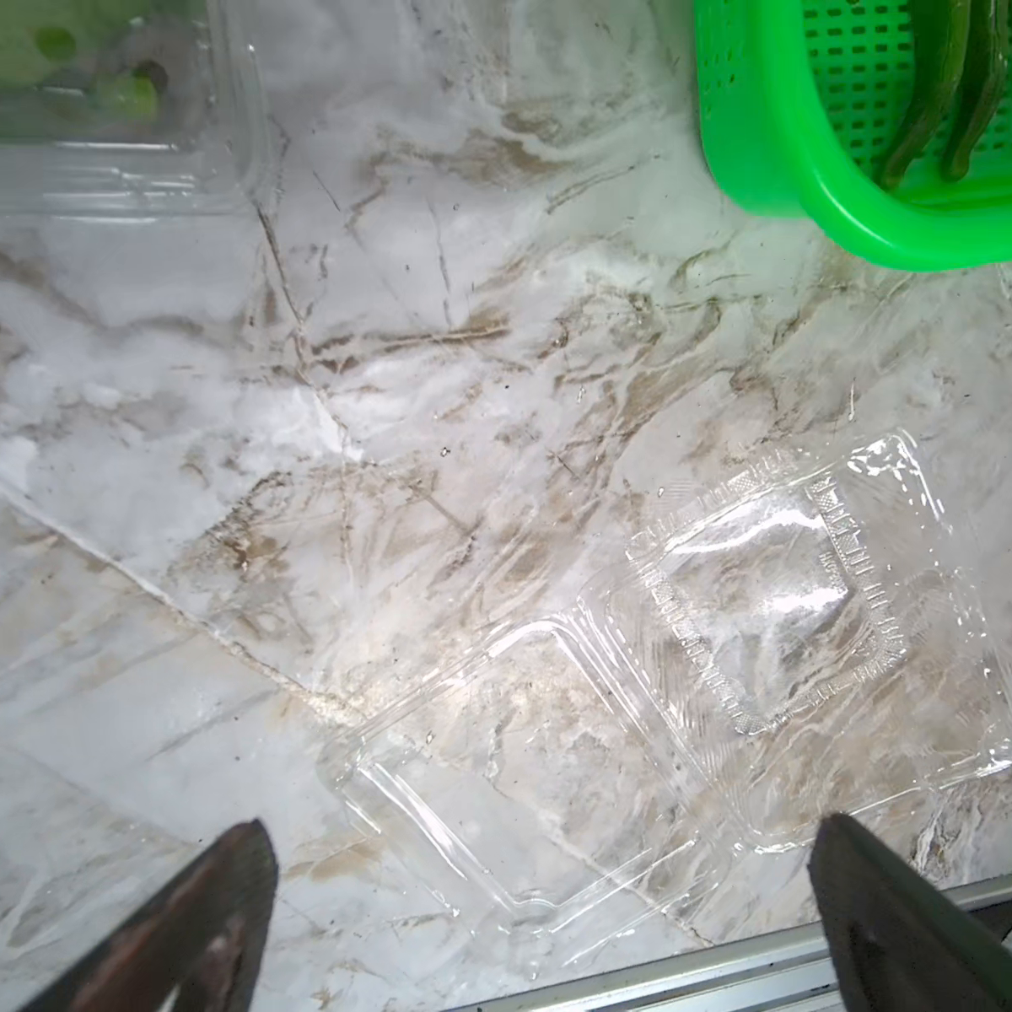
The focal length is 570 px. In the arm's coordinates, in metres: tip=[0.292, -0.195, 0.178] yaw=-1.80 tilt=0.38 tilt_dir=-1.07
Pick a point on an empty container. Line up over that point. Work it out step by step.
Empty container: pixel (754, 630)
Spot straight below the gripper: (439, 564)
Offset right in the image ≈ 0.164 m
Offset up in the image ≈ -0.047 m
Image right, in the arm's axes = (cos(yaw), sin(yaw)) = (cos(-1.80), sin(-1.80)) = (-0.227, -0.974)
Image up, in the arm's axes = (-sin(yaw), cos(yaw)) = (0.974, -0.227)
Move = offset right * image right + offset up * image up = 0.164 * (-0.227, -0.974) + (-0.047) * (0.974, -0.227) = (-0.083, -0.149) m
Target = tip + move = (0.292, -0.195) + (-0.083, -0.149) = (0.209, -0.344) m
Distance to move = sqrt((-0.083)^2 + (-0.149)^2) = 0.171 m
Lined up to begin with (within 0.02 m)? 0.171 >= 0.02, so no
